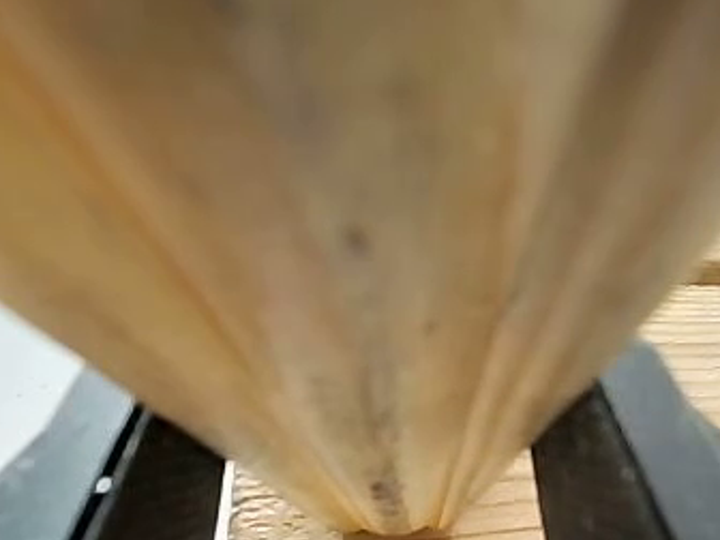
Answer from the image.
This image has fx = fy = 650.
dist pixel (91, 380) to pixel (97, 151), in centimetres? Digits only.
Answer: 3.9
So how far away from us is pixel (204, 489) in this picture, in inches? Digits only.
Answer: 3.2
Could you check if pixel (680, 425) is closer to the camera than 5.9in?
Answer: Yes
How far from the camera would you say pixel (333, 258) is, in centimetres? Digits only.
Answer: 5.0
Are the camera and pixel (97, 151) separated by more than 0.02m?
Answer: Yes
